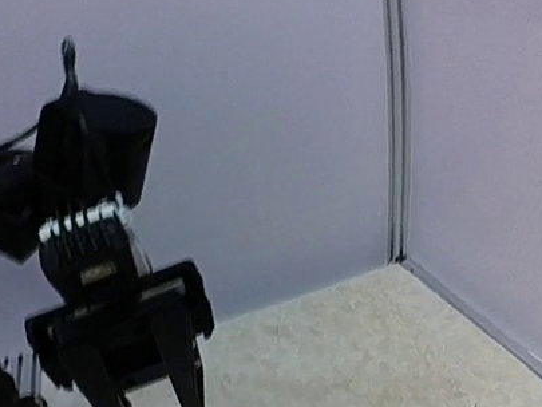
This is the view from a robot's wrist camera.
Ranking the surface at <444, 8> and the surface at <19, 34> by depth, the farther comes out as the surface at <444, 8>.
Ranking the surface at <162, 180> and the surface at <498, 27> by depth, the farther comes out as the surface at <162, 180>.
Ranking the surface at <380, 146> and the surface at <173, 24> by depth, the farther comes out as the surface at <380, 146>.
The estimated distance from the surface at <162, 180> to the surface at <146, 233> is nine centimetres.
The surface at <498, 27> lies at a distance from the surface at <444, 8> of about eleven centimetres.
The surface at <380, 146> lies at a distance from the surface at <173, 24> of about forty-four centimetres.
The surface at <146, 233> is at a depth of seventy-two centimetres.
